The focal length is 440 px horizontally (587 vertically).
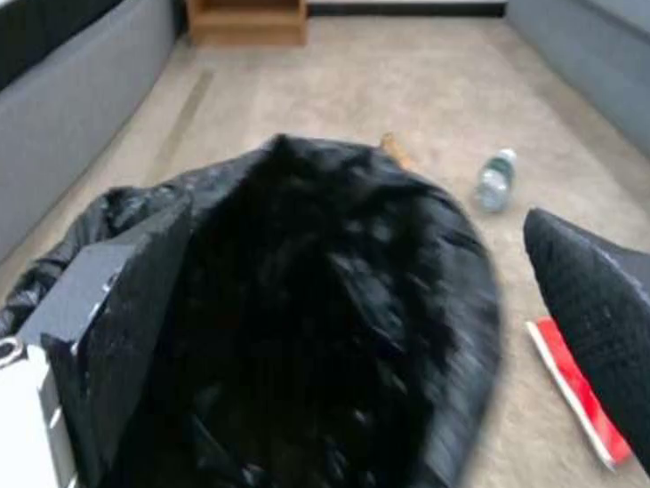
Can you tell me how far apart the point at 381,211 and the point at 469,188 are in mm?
643

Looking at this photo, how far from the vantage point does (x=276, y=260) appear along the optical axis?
13.93 inches

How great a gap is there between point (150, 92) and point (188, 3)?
1.218 ft

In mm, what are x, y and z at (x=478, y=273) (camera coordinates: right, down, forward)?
(84, 12, 238)

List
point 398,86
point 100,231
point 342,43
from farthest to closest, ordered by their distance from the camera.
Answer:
point 342,43 > point 398,86 > point 100,231

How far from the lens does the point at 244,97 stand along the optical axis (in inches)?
47.56

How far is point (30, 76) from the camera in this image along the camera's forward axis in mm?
764

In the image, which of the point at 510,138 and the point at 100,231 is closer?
the point at 100,231

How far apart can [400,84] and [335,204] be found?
3.402ft

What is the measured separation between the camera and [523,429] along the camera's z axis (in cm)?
52.0

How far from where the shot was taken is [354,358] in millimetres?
344

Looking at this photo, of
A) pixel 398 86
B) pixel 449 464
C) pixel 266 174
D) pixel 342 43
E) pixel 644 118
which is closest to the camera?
pixel 449 464

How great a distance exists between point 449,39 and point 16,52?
1342 mm

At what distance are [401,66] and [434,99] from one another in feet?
0.752

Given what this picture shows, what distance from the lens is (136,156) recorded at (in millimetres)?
977

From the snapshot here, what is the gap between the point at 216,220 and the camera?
0.326 m

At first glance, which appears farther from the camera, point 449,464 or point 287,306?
point 287,306

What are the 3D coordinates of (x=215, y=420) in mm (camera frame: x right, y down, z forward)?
(-97, 118, 393)

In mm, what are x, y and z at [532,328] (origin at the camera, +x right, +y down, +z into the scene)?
(287, 88, 605)

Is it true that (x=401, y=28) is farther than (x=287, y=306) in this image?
Yes

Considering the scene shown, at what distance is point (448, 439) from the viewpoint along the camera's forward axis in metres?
0.184

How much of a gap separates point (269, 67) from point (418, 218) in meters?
1.204

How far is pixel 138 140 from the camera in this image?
1025mm
